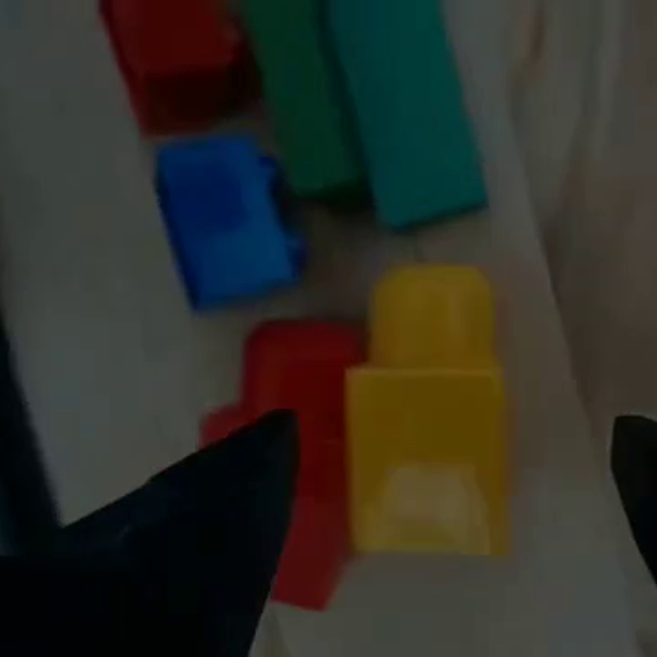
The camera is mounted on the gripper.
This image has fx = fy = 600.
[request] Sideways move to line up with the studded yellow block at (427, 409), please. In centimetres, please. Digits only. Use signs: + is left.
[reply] +0.7
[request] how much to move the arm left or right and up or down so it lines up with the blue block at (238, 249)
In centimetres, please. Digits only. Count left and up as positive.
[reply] [+4.5, +3.0]
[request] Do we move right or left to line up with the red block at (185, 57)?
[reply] left
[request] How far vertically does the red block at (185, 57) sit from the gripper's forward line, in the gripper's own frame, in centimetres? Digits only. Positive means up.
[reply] +6.6
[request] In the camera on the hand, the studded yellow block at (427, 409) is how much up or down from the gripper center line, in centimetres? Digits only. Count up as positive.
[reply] +0.3
